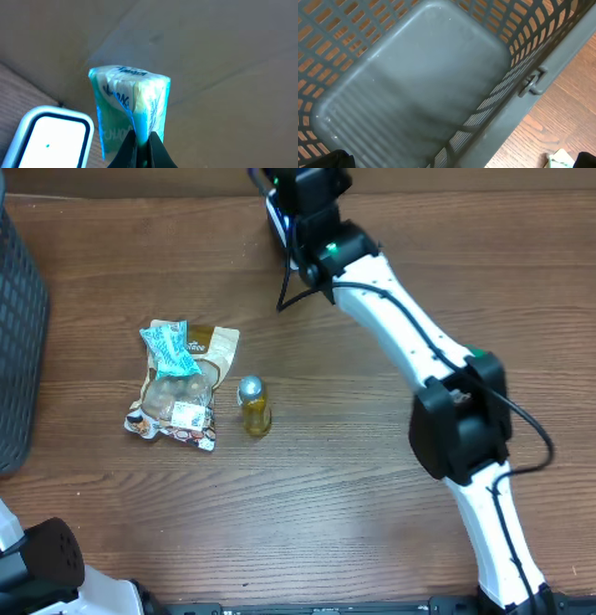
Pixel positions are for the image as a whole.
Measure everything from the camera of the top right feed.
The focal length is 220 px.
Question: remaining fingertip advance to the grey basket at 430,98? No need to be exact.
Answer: About 0.31 meters.

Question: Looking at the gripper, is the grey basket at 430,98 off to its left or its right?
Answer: Left.

